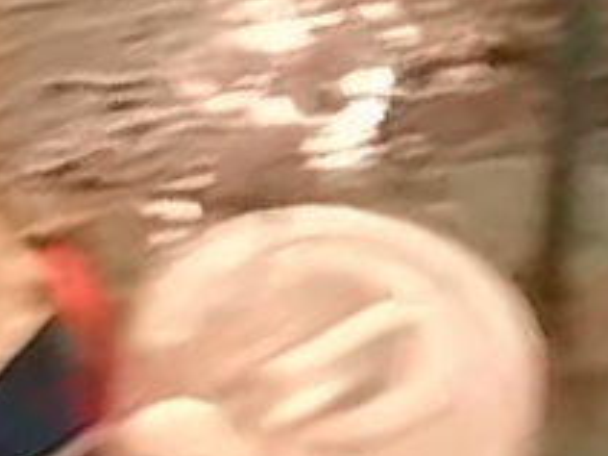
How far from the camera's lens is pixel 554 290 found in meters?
1.789

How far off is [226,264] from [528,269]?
0.489 metres

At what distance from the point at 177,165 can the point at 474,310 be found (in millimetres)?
624

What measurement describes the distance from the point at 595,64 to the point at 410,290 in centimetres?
70.5

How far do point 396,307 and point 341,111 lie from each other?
63.8cm

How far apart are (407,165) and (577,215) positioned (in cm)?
20.9

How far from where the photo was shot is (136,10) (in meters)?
2.094

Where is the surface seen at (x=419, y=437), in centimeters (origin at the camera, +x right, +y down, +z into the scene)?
(8.3, 15.0, 140.1)

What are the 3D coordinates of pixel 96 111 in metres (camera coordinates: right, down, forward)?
(-0.214, -0.120, 2.013)

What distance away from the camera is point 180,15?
6.922ft

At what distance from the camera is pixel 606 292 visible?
70.01 inches

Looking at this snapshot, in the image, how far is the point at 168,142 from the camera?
6.554 feet

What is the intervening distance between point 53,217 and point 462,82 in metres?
0.710

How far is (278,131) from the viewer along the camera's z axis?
1986 mm

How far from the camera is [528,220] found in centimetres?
177.7

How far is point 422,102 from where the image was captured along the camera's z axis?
2.089m

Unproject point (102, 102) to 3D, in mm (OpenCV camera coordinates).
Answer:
(-209, -129, 2017)

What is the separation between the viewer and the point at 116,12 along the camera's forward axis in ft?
6.858
